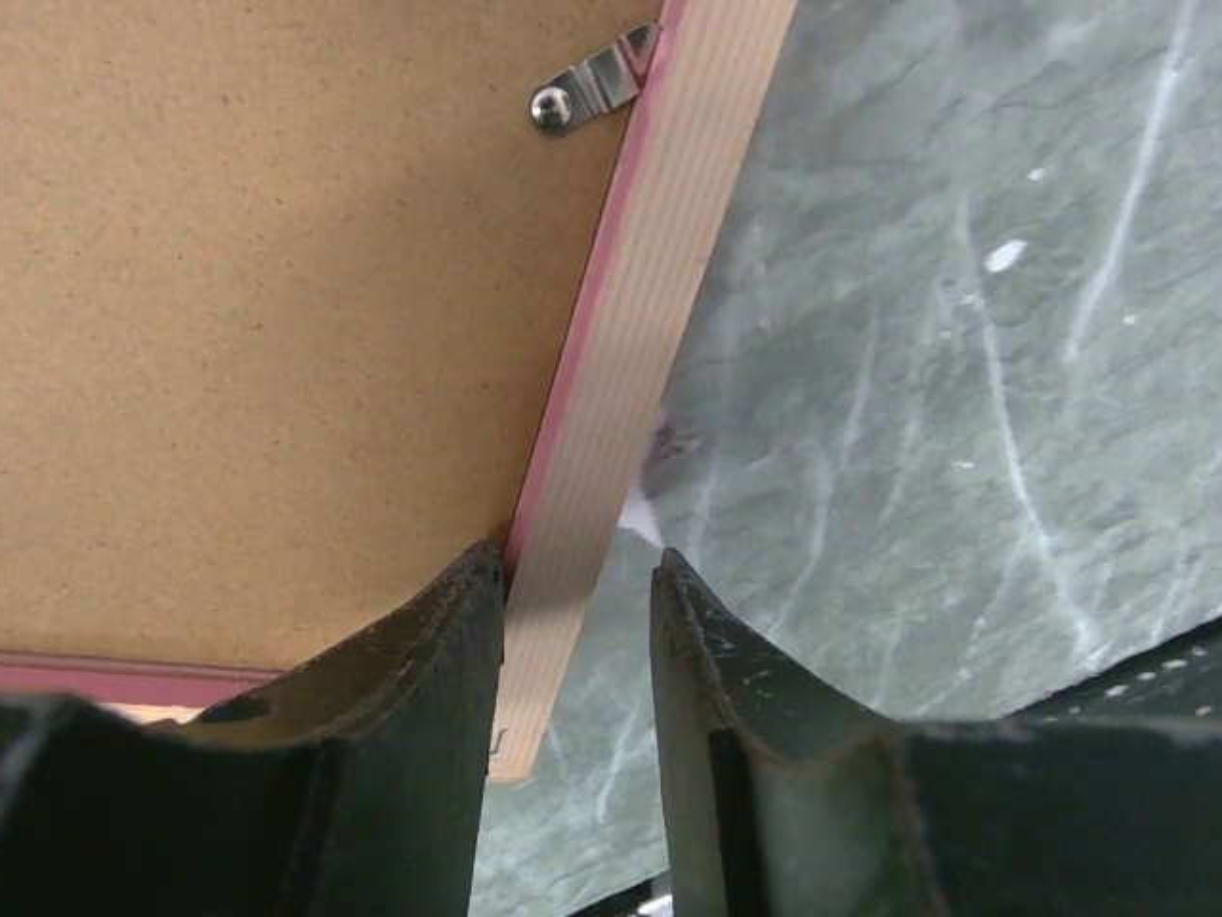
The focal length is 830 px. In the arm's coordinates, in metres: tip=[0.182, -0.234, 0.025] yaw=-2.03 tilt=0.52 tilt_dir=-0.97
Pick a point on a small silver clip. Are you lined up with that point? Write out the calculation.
Small silver clip: at (594, 86)
Going straight down, the gripper lands at: (577, 556)
Error right in the image ≈ 0.004 m
Error up in the image ≈ 0.078 m
Image right, in the arm's axes = (cos(yaw), sin(yaw)) = (cos(-2.03), sin(-2.03)) = (-0.443, -0.896)
Image up, in the arm's axes = (-sin(yaw), cos(yaw)) = (0.896, -0.443)
Move = error right * image right + error up * image up = 0.004 * (-0.443, -0.896) + 0.078 * (0.896, -0.443) = (0.068, -0.038) m
New position = tip + move = (0.182, -0.234) + (0.068, -0.038) = (0.250, -0.272) m
Distance to move = sqrt(0.068^2 + (-0.038)^2) = 0.078 m
Lined up (within 0.02 m)? 0.078 >= 0.02, so no
